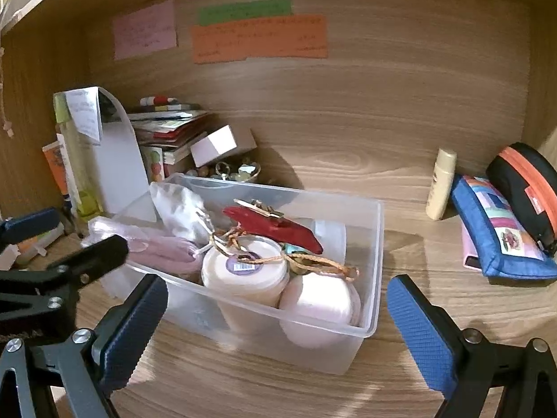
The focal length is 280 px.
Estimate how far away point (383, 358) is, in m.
0.190
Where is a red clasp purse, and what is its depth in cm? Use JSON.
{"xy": [275, 229], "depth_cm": 20.2}
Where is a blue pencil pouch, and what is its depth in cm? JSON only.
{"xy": [501, 233], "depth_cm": 21.7}
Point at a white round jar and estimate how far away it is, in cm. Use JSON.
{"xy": [244, 274], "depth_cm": 19.9}
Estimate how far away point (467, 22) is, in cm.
24.6
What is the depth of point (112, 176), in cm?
37.4
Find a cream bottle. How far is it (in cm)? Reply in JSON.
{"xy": [440, 184], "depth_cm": 32.4}
